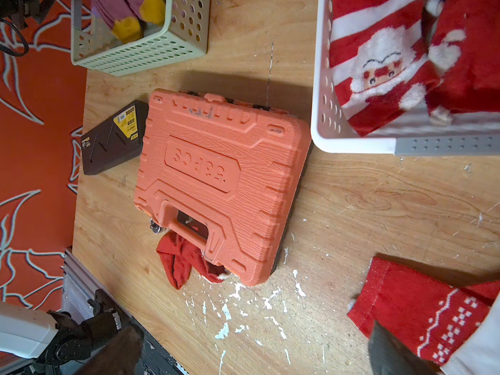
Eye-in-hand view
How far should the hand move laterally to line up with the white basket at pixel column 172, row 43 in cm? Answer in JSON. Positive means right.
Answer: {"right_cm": -12.2}
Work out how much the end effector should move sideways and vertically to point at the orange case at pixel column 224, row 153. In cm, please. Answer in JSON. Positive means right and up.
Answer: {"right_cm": -3.9, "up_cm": 0.8}
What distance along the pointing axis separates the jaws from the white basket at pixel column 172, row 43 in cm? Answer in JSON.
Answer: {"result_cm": 34.5}
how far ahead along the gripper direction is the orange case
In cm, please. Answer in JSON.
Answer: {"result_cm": 22.8}
